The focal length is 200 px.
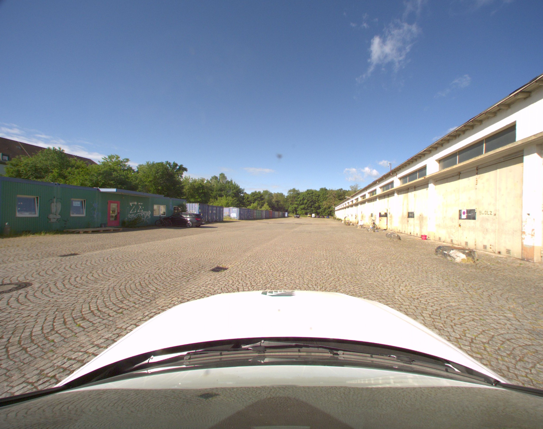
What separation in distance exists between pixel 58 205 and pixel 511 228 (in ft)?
74.5

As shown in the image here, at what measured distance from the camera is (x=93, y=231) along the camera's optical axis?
13.7 metres

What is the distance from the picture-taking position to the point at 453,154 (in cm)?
1072

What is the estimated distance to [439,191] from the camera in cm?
1191

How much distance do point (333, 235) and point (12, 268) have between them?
15168 millimetres

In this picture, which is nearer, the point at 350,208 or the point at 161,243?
the point at 161,243

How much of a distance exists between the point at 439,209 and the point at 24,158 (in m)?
73.5

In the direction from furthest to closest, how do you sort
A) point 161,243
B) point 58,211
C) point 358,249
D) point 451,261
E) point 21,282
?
point 58,211
point 161,243
point 358,249
point 451,261
point 21,282

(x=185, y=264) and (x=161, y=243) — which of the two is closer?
(x=185, y=264)

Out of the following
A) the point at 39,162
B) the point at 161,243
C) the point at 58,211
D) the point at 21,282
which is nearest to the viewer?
the point at 21,282

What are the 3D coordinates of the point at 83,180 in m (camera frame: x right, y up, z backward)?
(-30.40, 5.18, -32.17)

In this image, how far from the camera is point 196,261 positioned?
22.0 ft

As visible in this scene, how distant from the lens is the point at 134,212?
717 inches

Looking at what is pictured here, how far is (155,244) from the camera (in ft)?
32.9

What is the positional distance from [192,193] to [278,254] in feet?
202

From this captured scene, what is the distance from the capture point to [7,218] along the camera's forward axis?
10567 millimetres

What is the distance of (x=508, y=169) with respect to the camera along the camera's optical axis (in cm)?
753

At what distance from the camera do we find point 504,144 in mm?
7750

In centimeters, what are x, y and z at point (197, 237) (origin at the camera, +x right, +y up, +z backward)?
(-495, -152, -1284)

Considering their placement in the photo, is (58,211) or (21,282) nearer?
(21,282)

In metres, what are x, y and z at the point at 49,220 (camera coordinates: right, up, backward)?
(-13.63, -0.40, -12.26)

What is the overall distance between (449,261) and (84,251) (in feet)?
44.1

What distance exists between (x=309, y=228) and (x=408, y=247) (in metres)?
13.8
